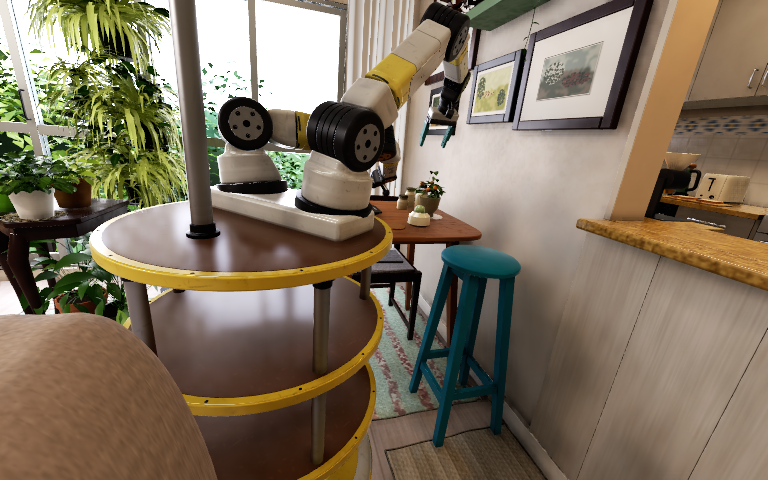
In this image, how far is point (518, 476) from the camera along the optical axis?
1.102 m

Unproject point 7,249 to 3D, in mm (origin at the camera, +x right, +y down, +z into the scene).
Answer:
(-1565, 39, 1294)

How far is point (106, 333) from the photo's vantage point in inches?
11.02

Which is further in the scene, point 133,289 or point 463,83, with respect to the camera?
point 463,83

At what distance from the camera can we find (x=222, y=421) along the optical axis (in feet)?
2.369

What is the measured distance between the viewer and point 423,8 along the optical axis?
2.171 metres

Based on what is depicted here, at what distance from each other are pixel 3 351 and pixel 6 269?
1828mm

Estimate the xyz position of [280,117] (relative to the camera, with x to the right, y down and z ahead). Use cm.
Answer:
(-25.5, -30.2, 76.7)

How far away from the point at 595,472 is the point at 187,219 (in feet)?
4.324

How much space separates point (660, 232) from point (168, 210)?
3.960ft

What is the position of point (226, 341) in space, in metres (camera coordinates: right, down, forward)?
(-0.324, 0.209, 0.641)

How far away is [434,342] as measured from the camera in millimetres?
1815

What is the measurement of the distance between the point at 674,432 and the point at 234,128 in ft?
4.124

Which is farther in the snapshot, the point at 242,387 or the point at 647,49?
the point at 647,49

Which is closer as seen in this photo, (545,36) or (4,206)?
(545,36)

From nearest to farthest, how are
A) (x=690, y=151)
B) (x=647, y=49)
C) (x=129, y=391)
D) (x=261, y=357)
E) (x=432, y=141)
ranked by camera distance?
(x=129, y=391), (x=261, y=357), (x=647, y=49), (x=432, y=141), (x=690, y=151)

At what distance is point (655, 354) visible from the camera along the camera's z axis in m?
0.779

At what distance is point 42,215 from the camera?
4.100ft

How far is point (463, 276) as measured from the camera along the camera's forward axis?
1.098 meters

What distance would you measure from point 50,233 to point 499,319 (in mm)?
1821

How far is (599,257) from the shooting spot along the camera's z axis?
3.019 ft

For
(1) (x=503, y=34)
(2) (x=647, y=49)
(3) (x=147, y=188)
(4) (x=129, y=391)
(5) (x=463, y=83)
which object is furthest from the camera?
(3) (x=147, y=188)

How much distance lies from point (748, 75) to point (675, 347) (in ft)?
7.731
